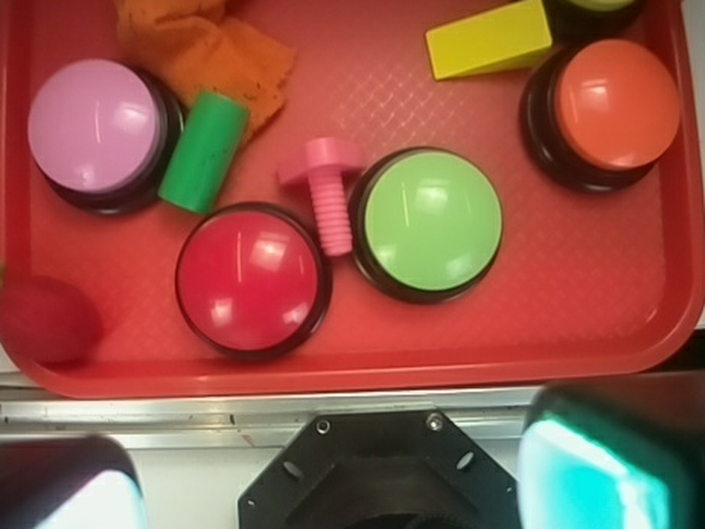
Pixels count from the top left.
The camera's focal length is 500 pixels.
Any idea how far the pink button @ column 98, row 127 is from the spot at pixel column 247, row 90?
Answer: 82 millimeters
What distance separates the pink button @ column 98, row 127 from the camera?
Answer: 252 millimeters
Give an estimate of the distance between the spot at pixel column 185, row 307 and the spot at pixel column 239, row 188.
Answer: 78 millimeters
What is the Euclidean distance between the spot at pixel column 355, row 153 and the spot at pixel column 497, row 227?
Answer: 84 millimeters
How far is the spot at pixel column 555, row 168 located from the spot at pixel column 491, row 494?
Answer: 183 millimeters
